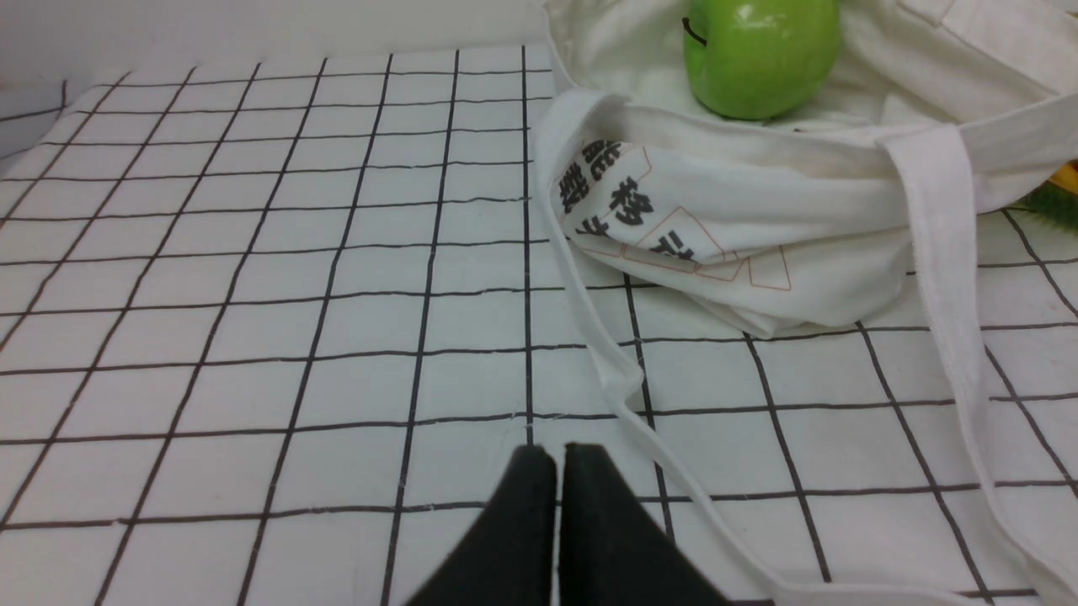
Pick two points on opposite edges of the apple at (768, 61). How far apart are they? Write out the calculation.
True size: about 6.9 cm
Endpoints: (684, 61), (835, 61)
Size in the image = 835 - 684 = 151 px
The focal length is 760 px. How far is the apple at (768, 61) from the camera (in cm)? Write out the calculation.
Depth = focal length * true size / size in the image = 760 * 6.9 / 151 = 34.7 cm
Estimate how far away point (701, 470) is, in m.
0.276
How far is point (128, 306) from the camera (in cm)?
35.0
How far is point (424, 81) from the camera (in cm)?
51.4
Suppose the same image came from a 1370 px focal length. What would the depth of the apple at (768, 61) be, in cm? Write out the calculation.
Depth = focal length * true size / size in the image = 1370 * 6.9 / 151 = 62.6 cm
